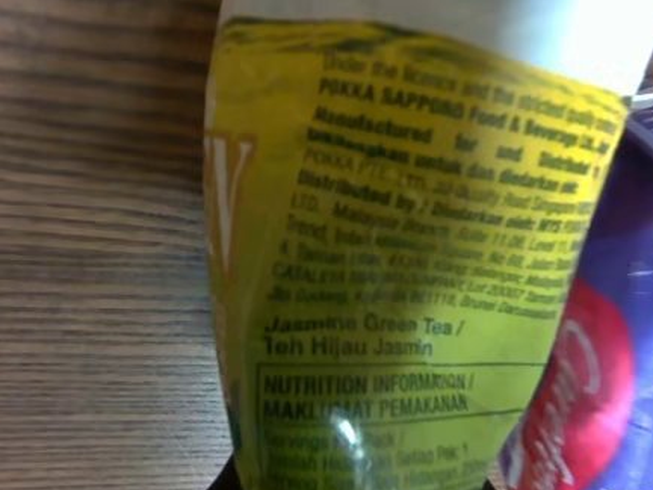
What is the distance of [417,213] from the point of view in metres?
0.067

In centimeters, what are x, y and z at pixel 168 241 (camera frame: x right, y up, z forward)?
(-3.8, 0.1, 12.1)

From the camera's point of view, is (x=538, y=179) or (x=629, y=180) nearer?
(x=538, y=179)

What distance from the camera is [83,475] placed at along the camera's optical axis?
0.147 m

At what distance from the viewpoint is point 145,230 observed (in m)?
0.119

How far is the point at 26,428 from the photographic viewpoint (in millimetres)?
139

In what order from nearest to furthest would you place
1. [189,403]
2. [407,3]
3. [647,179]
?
[407,3] < [647,179] < [189,403]

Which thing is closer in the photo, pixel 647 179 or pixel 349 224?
pixel 349 224

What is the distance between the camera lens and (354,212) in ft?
0.220

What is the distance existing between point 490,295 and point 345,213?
26 millimetres

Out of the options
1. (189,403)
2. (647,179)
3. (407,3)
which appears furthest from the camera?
(189,403)

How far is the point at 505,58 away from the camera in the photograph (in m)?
0.066

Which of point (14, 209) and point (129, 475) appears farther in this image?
point (129, 475)

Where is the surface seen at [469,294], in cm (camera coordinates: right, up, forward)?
(2.1, -0.7, 7.2)

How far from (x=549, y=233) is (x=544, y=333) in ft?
0.059

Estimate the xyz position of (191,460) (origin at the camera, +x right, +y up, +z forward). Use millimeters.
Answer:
(-40, -65, 149)

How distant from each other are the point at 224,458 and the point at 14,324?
70 mm

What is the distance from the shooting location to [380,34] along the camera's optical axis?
65 millimetres

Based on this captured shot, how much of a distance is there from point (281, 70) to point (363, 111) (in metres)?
0.014

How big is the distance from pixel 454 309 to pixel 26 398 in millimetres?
123

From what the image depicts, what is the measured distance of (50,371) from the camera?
0.132 m

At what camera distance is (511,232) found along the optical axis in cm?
7.1

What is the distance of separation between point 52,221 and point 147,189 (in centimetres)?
2.4
